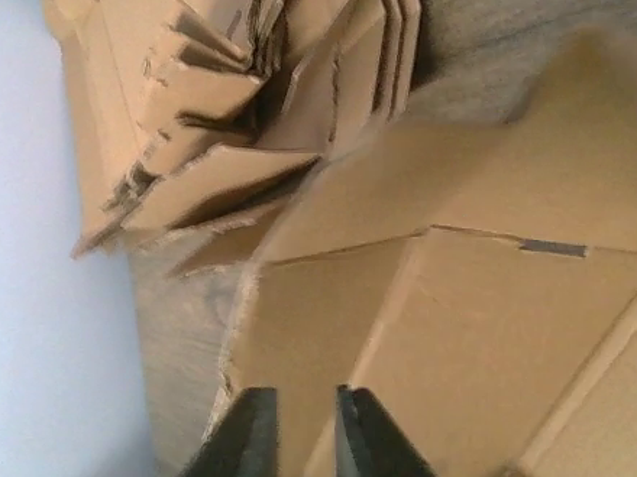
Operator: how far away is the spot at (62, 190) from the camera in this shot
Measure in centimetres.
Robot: approximately 69.0 cm
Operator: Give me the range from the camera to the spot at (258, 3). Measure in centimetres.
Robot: approximately 29.8 cm
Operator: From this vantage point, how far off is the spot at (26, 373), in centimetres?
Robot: approximately 65.0 cm
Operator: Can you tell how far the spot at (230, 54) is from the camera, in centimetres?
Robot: approximately 30.5 cm
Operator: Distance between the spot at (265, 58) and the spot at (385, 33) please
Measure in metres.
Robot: approximately 0.081 m
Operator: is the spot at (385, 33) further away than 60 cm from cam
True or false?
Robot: false
